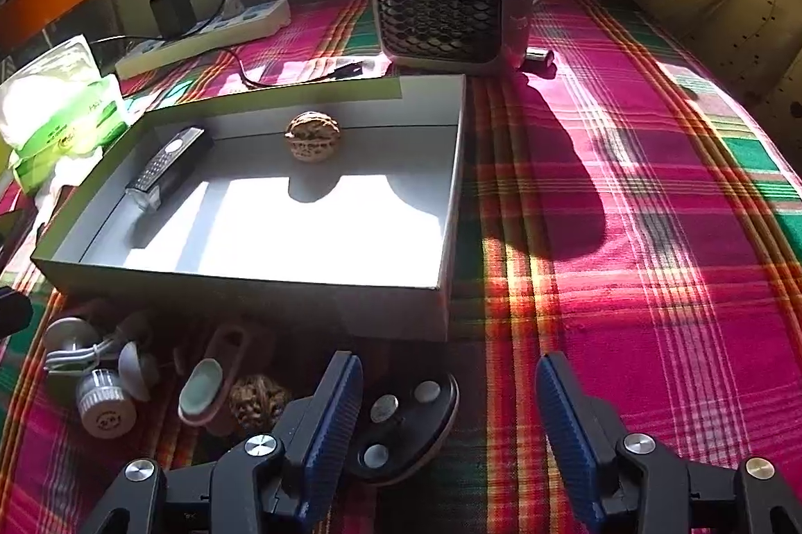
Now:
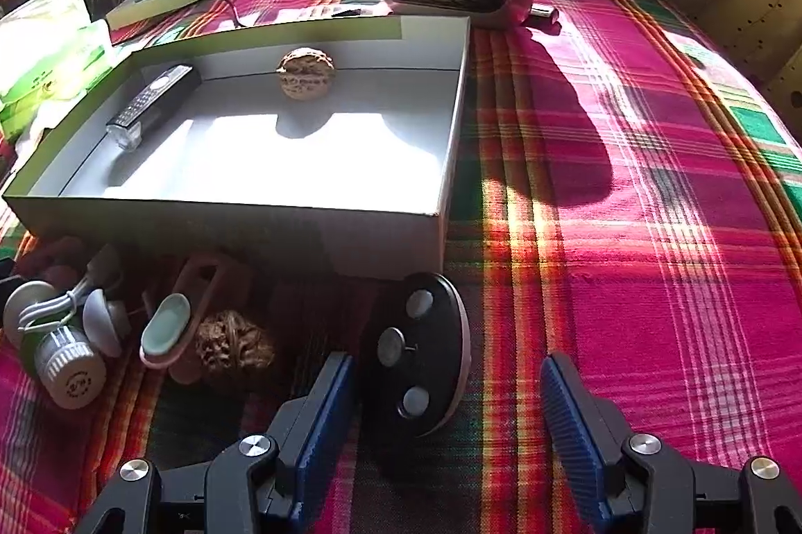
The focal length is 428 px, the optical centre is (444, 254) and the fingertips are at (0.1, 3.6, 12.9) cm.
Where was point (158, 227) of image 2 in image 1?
[183, 295]
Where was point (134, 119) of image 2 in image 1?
[152, 183]
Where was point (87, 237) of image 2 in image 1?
[114, 299]
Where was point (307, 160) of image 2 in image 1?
[319, 227]
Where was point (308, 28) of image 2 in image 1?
[312, 90]
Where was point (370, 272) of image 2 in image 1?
[383, 335]
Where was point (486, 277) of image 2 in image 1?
[488, 333]
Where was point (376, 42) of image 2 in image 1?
[377, 102]
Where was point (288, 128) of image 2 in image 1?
[299, 192]
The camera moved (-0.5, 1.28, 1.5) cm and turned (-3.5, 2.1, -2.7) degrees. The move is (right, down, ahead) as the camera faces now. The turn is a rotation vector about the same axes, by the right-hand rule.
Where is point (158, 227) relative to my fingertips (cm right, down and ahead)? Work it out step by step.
Same point in image 1: (183, 295)
Lens distortion: too large to triangulate
Estimated depth ≈ 13.5 cm
Right of the camera ≈ -10.8 cm
Down from the camera ≈ -1.0 cm
Offset = (right, down, depth) - fingertips = (-10.8, -1.0, 13.5) - (0.1, 3.6, 12.9) = (-10.9, -4.6, 0.6) cm
Between the fingers? no
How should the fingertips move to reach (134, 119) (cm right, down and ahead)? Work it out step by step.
Same point in image 1: (152, 183)
Lens distortion: too large to triangulate
Estimated depth ≈ 18.5 cm
Right of the camera ≈ -17.4 cm
Down from the camera ≈ -7.6 cm
Offset = (right, down, depth) - fingertips = (-17.4, -7.6, 18.5) - (0.1, 3.6, 12.9) = (-17.5, -11.2, 5.6) cm
Between the fingers? no
